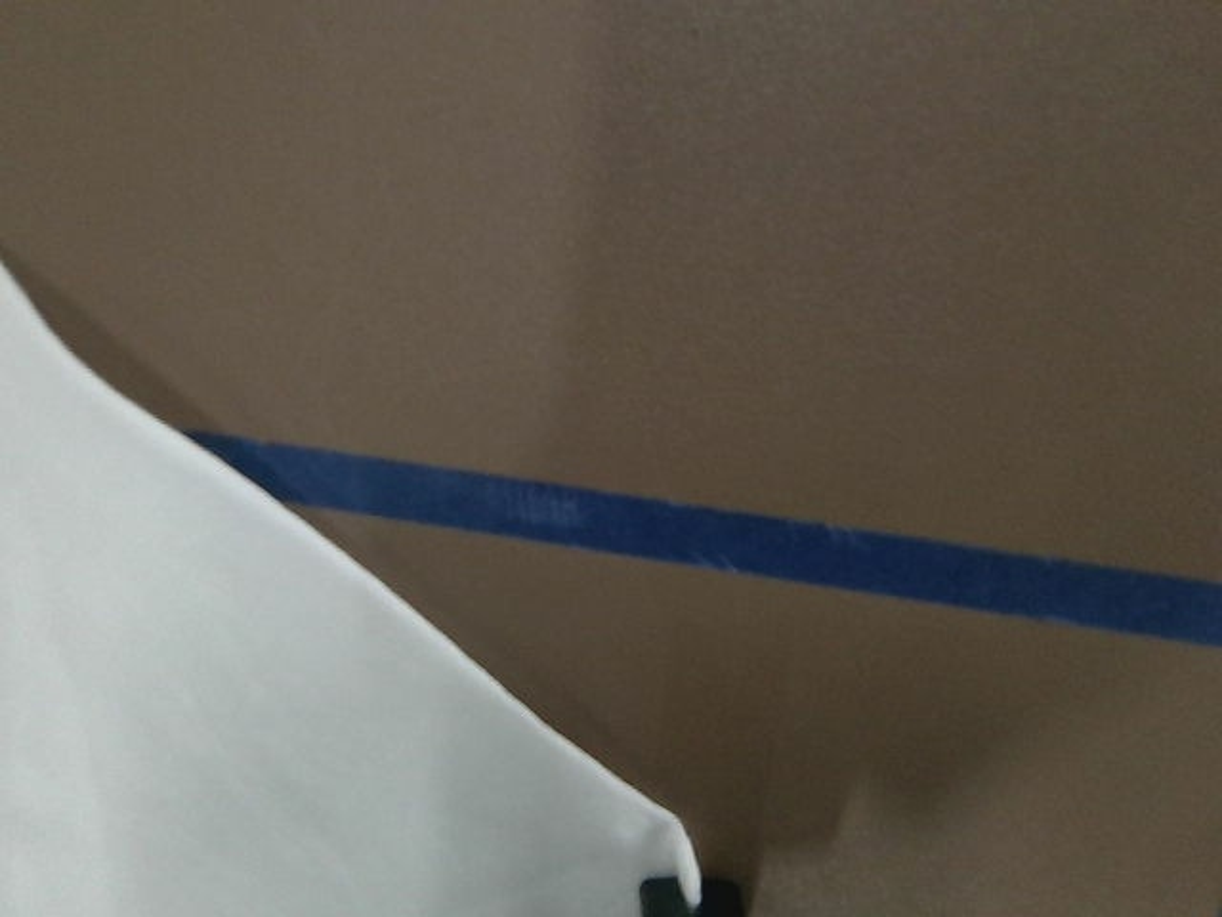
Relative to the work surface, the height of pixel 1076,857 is zero centimetres.
